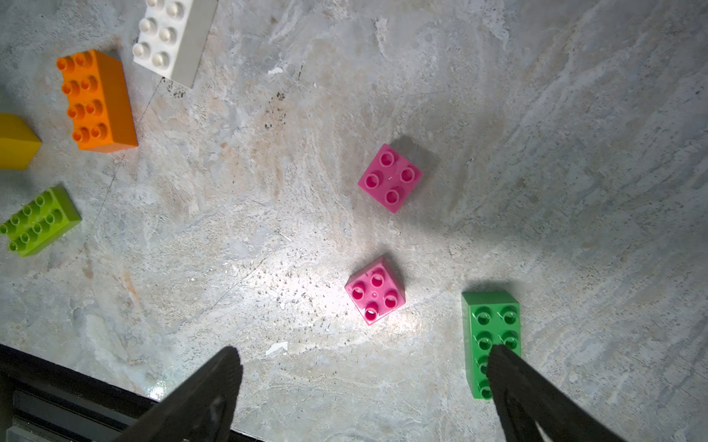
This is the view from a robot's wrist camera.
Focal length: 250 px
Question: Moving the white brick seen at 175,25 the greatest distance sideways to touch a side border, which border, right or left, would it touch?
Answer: right

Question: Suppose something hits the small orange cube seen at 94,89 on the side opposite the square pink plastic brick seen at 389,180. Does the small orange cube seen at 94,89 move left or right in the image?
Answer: right

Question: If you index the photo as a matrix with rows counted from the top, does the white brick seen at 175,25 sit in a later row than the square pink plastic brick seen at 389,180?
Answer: no

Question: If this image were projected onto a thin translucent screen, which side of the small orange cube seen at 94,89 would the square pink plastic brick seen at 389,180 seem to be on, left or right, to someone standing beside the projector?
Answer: right

